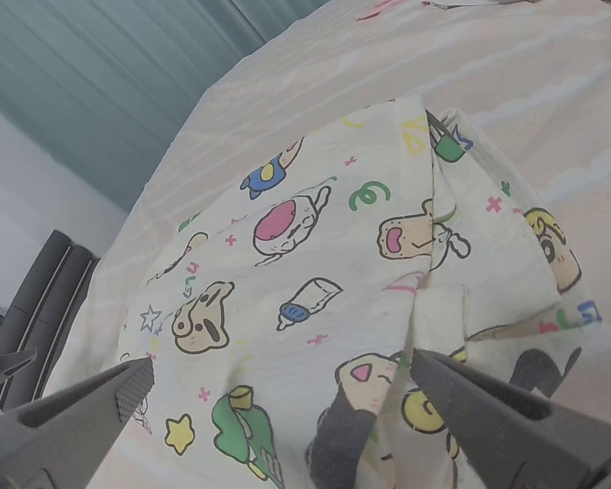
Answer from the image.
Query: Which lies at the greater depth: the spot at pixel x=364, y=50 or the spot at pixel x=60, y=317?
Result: spot at pixel x=60, y=317
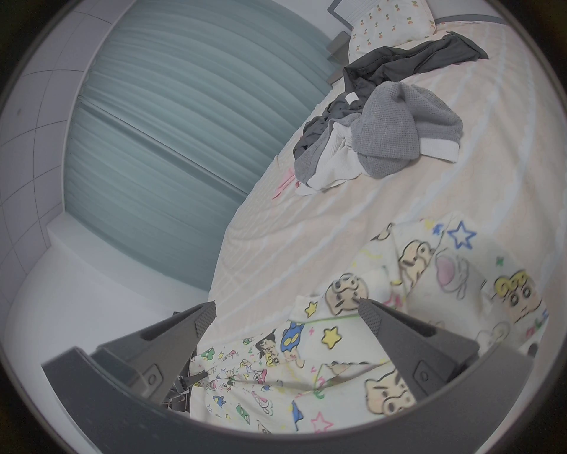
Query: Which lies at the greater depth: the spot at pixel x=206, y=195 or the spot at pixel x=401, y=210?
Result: spot at pixel x=206, y=195
